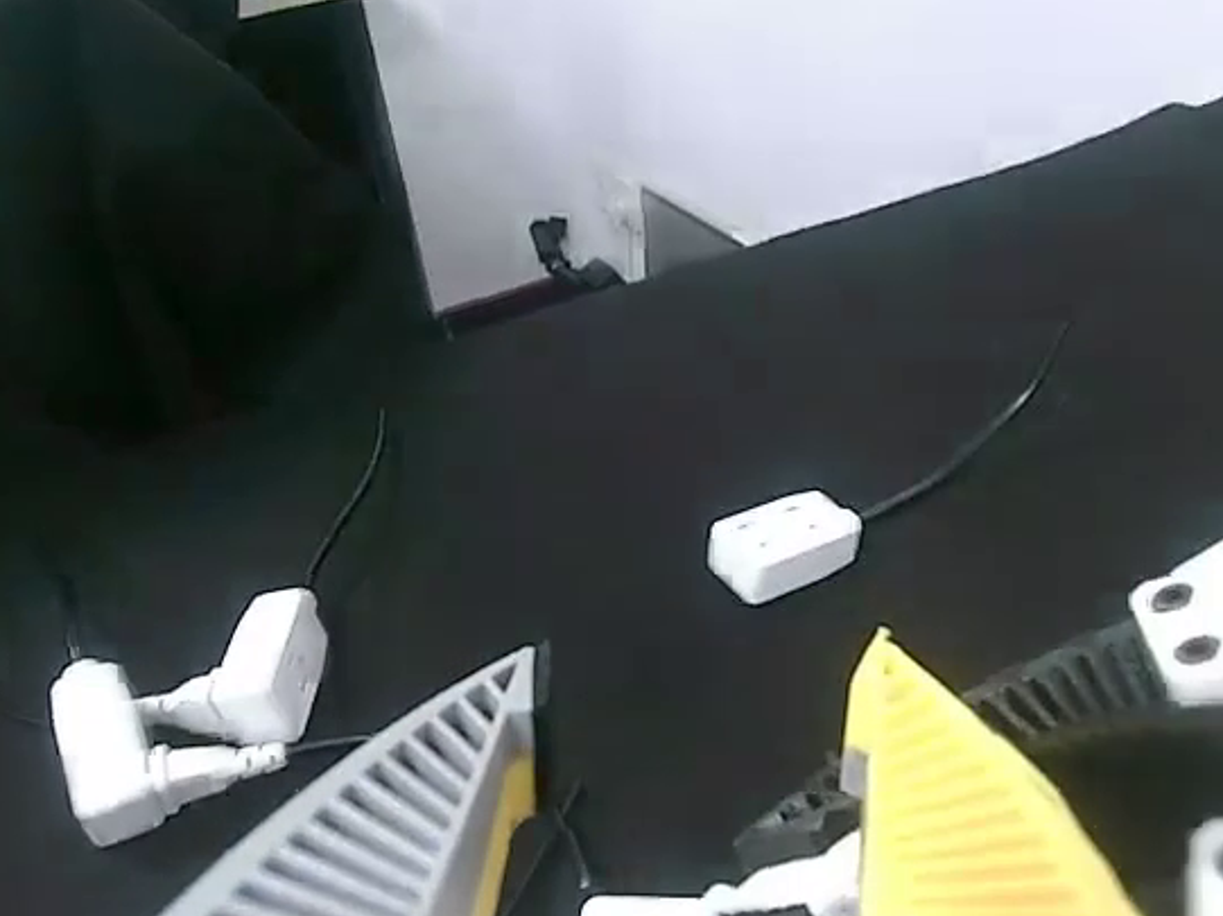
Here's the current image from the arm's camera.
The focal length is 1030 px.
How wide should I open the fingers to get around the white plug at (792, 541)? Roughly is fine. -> 3 centimeters
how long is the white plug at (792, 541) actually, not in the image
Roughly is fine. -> 6 centimeters
